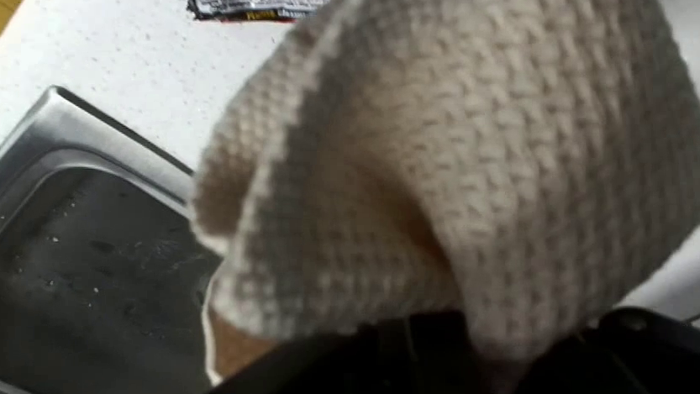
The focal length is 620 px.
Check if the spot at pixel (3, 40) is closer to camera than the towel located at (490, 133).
No
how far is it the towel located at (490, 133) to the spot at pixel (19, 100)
0.454 m
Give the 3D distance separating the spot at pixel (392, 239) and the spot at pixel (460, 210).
0.015 m
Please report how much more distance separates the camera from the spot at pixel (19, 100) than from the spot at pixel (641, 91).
0.360 m
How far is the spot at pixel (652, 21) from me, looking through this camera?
0.103 m
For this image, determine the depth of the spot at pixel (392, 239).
0.114 m
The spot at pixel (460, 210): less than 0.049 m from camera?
No
